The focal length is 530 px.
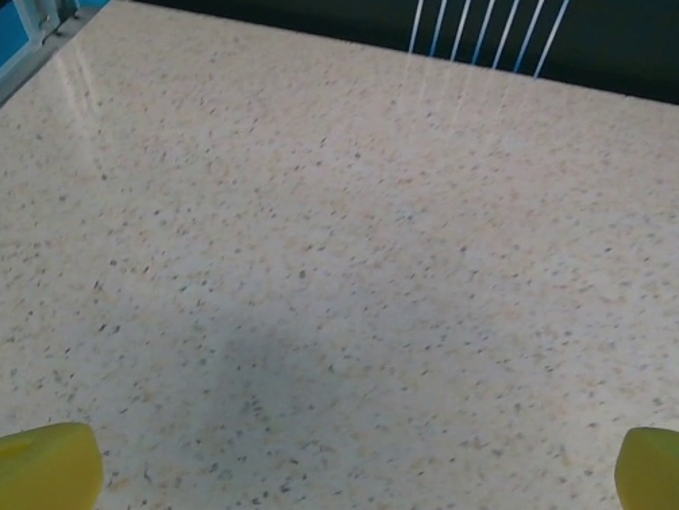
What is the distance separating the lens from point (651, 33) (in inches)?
16.48

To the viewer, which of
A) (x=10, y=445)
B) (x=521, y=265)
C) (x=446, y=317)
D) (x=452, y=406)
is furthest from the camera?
(x=521, y=265)

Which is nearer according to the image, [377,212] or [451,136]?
[377,212]

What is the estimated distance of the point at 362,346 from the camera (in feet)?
0.852

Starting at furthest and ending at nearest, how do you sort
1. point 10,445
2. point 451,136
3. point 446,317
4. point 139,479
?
point 451,136 > point 446,317 > point 139,479 > point 10,445

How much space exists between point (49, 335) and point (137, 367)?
46mm

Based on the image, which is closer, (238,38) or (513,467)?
(513,467)

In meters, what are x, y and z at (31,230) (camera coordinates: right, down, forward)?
(-0.168, -0.014, 0.288)

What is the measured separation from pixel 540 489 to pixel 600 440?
40mm

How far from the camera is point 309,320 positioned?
0.873ft

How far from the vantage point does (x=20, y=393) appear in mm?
230

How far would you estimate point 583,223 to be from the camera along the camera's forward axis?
33.0cm

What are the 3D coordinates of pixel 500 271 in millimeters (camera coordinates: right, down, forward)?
(92, 10, 298)

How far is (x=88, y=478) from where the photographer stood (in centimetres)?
9.1

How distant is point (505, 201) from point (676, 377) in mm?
138

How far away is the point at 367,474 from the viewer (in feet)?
0.724

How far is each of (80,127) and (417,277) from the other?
0.238 m

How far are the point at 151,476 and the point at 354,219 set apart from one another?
17.3cm

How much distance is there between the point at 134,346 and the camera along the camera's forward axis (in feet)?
0.818

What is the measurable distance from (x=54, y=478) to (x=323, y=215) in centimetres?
24.2

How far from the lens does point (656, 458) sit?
0.080 metres

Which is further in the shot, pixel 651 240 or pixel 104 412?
pixel 651 240

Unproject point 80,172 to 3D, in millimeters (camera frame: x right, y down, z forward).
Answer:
(-156, -50, 318)
